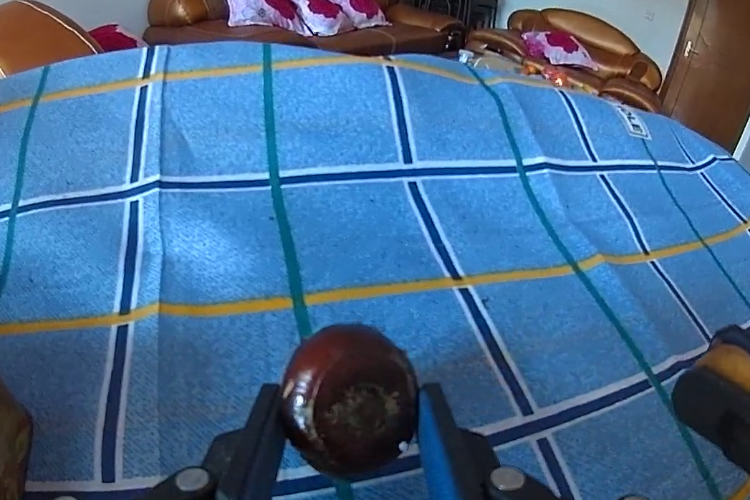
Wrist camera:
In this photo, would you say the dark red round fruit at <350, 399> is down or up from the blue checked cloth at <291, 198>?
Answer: Down
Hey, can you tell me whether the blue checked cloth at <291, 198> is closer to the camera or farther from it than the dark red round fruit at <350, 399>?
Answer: Farther
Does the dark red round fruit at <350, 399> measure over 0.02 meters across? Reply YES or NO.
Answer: YES
